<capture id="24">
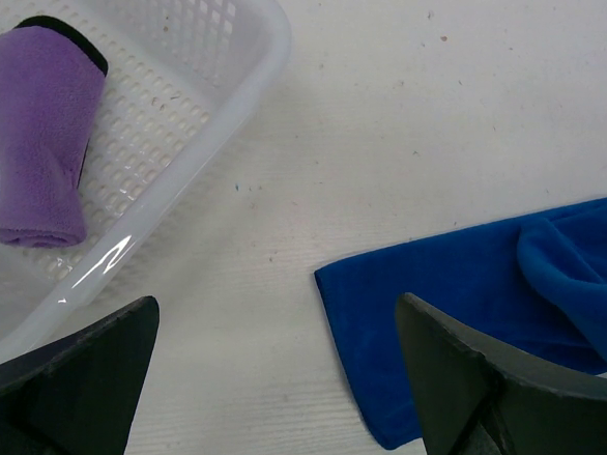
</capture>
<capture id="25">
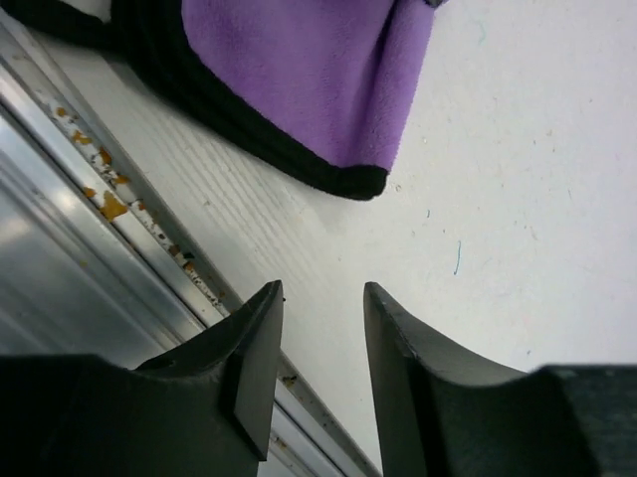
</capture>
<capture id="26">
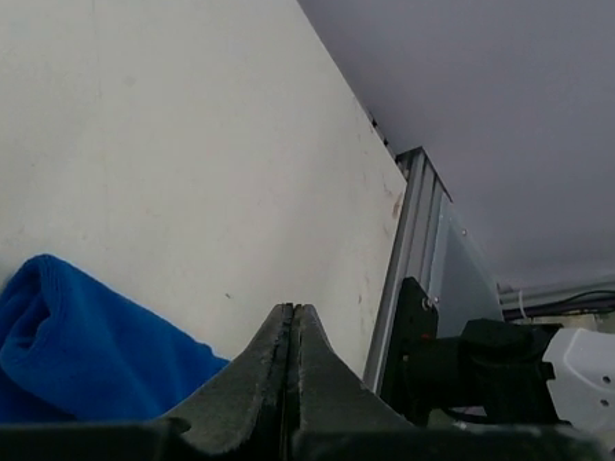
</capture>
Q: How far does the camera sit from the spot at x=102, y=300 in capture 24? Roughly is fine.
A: About 0.29 metres from the camera.
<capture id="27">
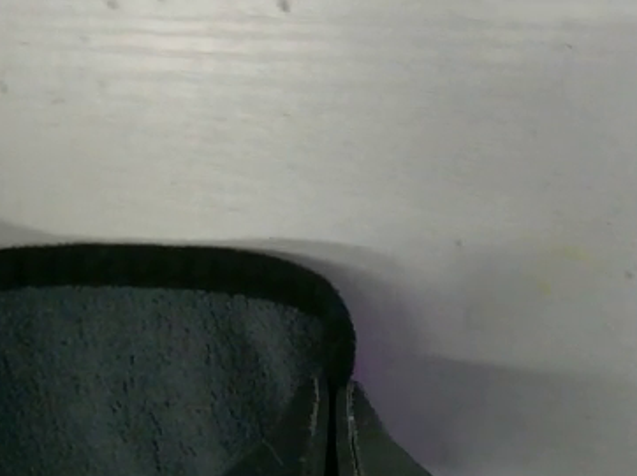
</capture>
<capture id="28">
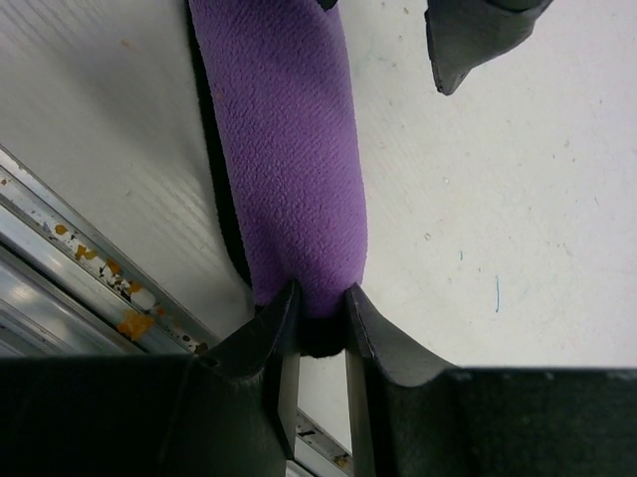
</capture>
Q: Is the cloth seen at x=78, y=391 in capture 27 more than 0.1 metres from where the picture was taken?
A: Yep
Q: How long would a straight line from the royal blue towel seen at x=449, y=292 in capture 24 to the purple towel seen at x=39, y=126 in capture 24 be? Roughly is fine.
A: About 0.31 metres apart.
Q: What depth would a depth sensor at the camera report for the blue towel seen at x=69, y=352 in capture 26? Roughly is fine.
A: 0.20 metres.
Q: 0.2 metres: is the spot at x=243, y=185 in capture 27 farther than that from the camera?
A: Nope
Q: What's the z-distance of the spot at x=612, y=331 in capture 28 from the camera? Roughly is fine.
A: 0.34 metres.
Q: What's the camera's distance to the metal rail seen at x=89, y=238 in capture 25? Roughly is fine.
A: About 0.16 metres from the camera.
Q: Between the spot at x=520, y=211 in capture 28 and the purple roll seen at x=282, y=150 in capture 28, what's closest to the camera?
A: The purple roll seen at x=282, y=150 in capture 28 is closest.
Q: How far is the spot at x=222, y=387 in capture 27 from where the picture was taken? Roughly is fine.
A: Maybe 0.17 metres.
